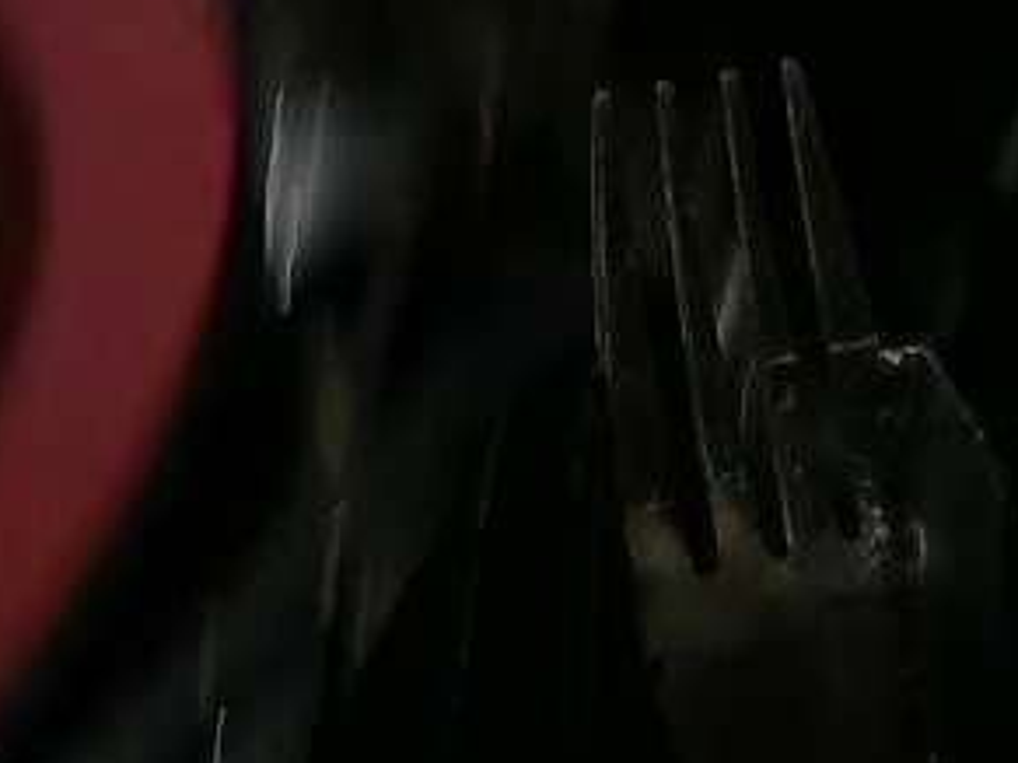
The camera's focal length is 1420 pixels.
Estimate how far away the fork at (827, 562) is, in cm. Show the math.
Real span ≈ 2.1 cm
Edges: (637, 595), (999, 534)
Span in the image = √((999 - 637)² + (595 - 534)²) = 367 px
Depth = focal length · real span / span in the image = 1420 · 2.1 / 367 = 8.1 cm
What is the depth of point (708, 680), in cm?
7.5
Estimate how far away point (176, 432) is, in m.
0.16
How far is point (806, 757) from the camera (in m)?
0.07
